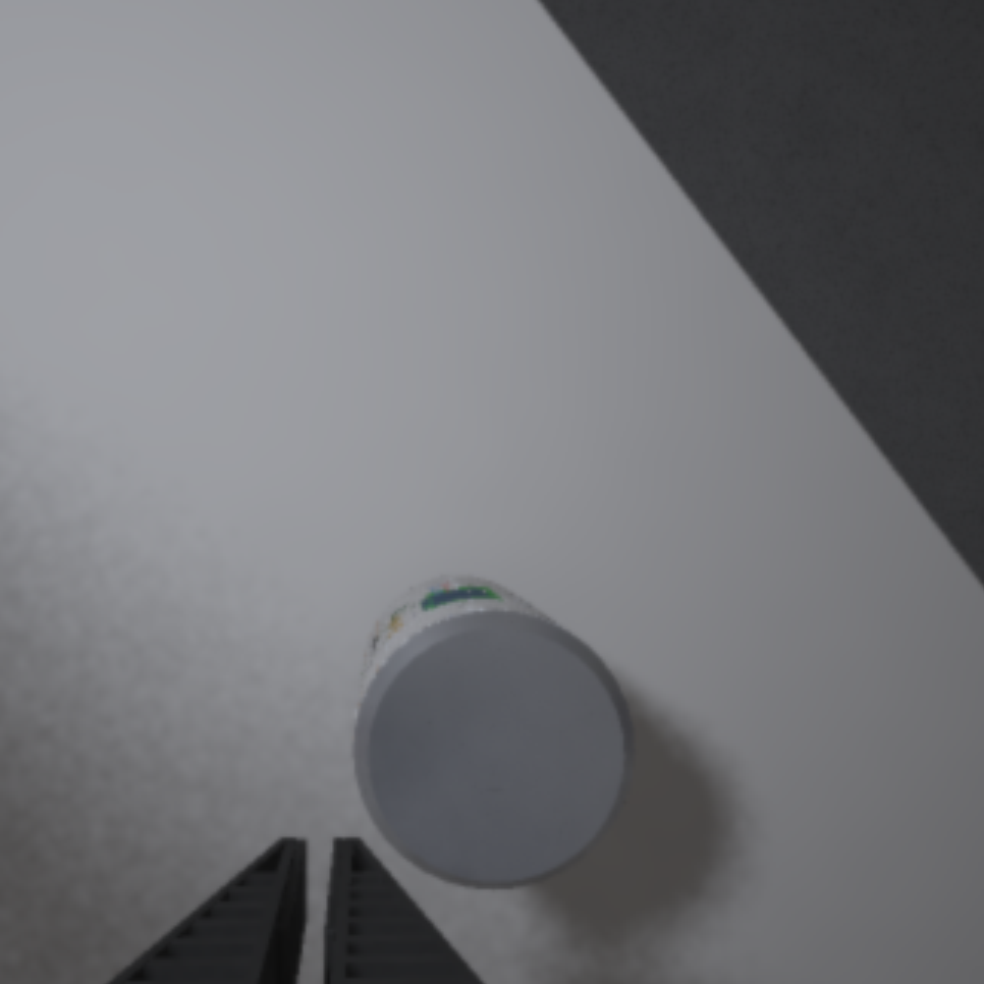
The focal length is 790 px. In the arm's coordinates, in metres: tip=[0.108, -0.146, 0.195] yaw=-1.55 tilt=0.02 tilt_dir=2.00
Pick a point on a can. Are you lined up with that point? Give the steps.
Can: pixel (487, 738)
Going straight down, the gripper lands at: (350, 699)
Offset right in the image ~ 0.039 m
Offset up in the image ~ 0.017 m (as if seen from straight overhead; perspective puts the point's pixel below the landing spot)
Image right, in the arm's axes = (cos(yaw), sin(yaw)) = (cos(-1.55), sin(-1.55)) = (0.021, -1.000)
Image up, in the arm's axes = (-sin(yaw), cos(yaw)) = (1.000, 0.021)
Move = offset right * image right + offset up * image up = 0.039 * (0.021, -1.000) + 0.017 * (1.000, 0.021) = (0.018, -0.039) m
Target = tip + move = (0.108, -0.146) + (0.018, -0.039) = (0.126, -0.185) m
Length of the move = sqrt(0.018**2 + (-0.039)**2) = 0.043 m
Lined up (within 0.02 m)? 0.043 >= 0.02, so no
